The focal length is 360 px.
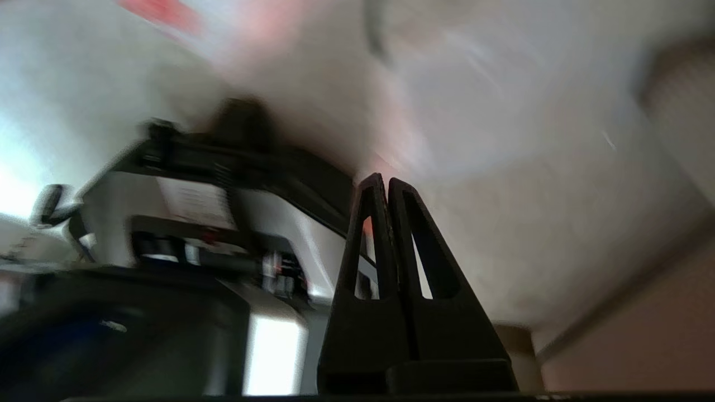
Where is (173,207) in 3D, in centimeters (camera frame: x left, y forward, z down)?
(27.8, 53.6, 0.9)

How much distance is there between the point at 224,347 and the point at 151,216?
26.2cm

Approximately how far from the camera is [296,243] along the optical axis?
0.561 metres

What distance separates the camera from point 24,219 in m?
0.964

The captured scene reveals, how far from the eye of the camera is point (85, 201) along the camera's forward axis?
1.766ft

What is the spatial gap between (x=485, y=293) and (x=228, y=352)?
790 mm

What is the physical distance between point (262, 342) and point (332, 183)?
321mm

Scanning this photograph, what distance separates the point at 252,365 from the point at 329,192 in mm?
292

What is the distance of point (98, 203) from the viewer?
21.48 inches

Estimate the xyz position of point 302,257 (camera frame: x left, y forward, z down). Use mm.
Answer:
(89, 562, 87)

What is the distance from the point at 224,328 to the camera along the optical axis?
1.324ft

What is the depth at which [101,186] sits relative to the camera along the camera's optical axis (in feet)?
1.747

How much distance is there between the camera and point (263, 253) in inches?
22.29

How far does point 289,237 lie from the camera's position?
0.554 m

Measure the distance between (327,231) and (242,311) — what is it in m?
0.193

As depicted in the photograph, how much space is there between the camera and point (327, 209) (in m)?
0.561

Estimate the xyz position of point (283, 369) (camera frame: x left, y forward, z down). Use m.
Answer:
(0.087, 0.408, 0.191)
